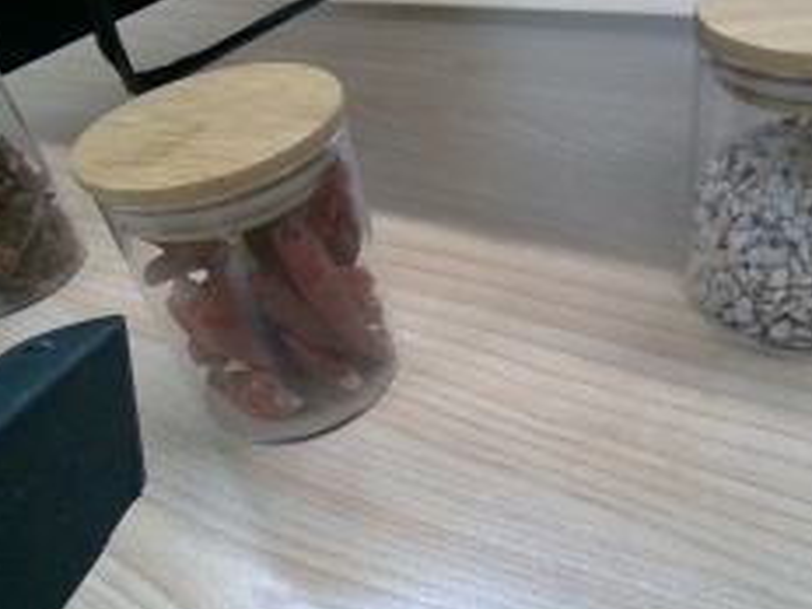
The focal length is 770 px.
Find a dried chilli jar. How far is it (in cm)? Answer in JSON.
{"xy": [215, 166], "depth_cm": 16.3}
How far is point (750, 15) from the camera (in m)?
0.18
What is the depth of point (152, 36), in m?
0.59
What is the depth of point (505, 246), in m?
0.27
